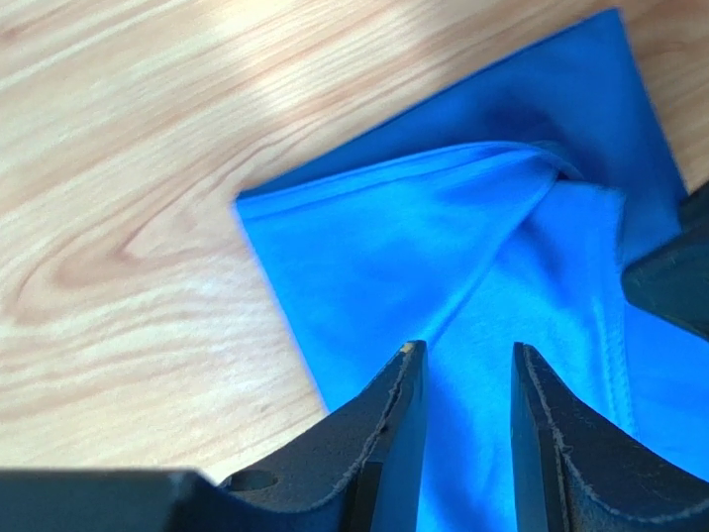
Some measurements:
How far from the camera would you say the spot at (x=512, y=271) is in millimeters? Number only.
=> 207
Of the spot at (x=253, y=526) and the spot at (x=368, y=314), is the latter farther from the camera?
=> yes
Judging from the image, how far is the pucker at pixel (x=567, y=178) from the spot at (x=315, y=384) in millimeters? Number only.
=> 105
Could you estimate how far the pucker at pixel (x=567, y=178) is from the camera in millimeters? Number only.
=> 196
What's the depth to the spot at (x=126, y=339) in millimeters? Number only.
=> 220
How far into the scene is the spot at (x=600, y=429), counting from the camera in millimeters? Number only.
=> 91
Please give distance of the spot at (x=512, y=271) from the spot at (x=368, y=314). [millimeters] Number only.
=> 49
